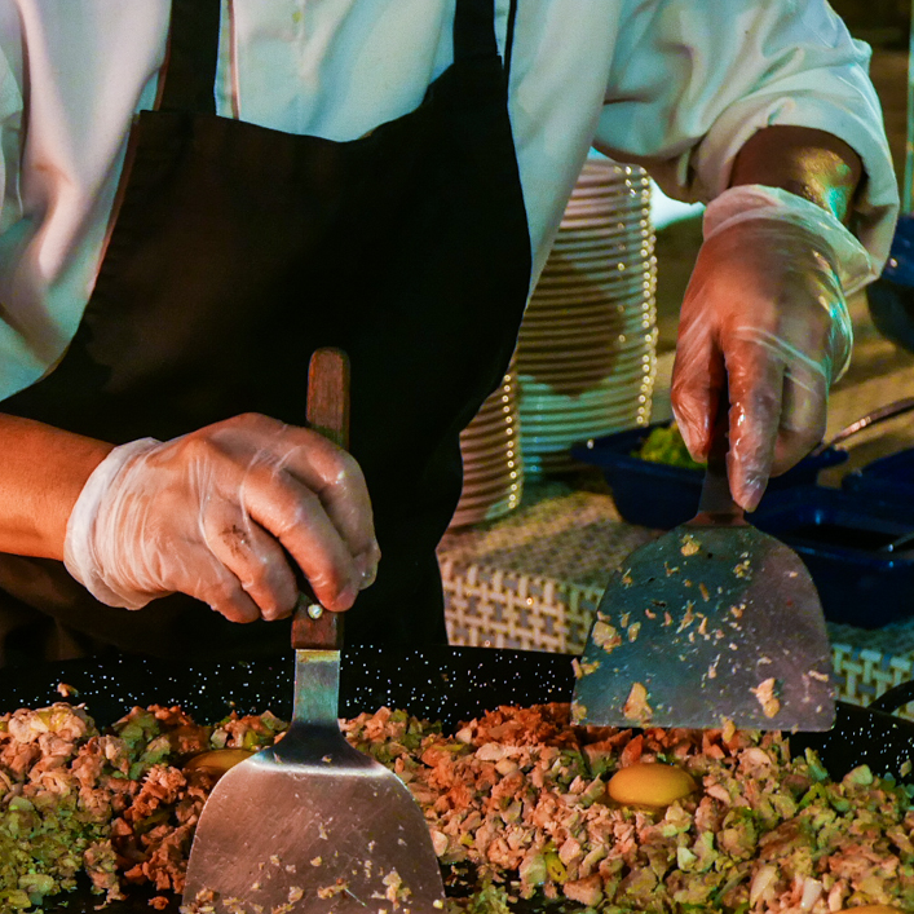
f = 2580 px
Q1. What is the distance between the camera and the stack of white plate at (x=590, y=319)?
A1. It's about 1.91 m away.

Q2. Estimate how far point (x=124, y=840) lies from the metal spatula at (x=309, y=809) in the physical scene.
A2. Around 0.14 m.

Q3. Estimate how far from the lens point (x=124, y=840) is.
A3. 1.30 m or so.

